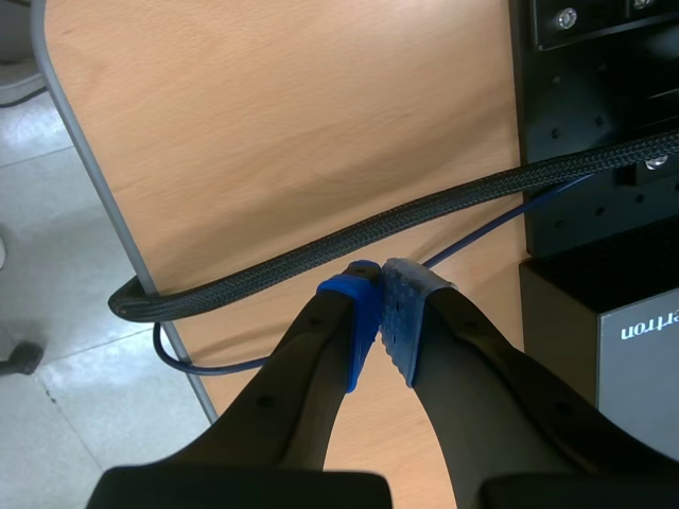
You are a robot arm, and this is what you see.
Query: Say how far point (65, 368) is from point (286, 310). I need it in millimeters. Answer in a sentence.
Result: The segment joining point (65, 368) and point (286, 310) has a length of 1029 millimeters.
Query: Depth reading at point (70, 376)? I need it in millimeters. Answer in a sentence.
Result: Point (70, 376) is at a depth of 1038 millimeters.
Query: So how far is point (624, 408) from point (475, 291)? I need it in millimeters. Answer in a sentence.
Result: Point (624, 408) and point (475, 291) are 111 millimeters apart.
